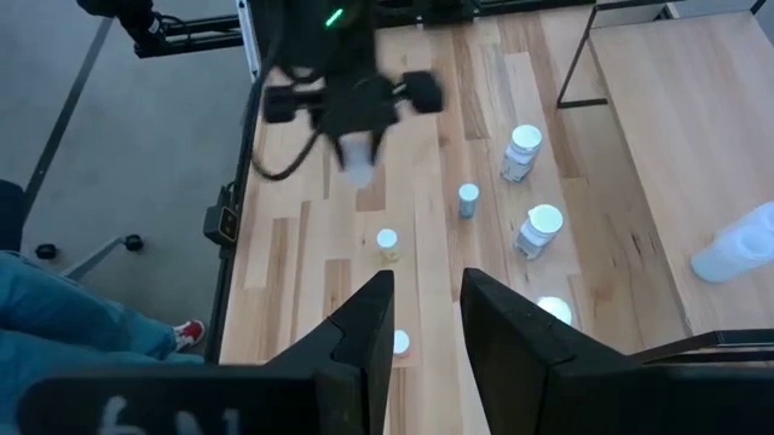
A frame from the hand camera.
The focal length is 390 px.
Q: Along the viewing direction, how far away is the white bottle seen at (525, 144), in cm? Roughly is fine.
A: 53 centimetres
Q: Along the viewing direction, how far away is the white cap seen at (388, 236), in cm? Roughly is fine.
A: 52 centimetres
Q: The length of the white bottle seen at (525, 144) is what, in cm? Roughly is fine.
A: 8 centimetres
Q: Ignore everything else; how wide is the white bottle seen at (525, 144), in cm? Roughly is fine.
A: 4 centimetres
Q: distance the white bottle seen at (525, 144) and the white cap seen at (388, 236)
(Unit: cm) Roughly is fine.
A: 22 centimetres
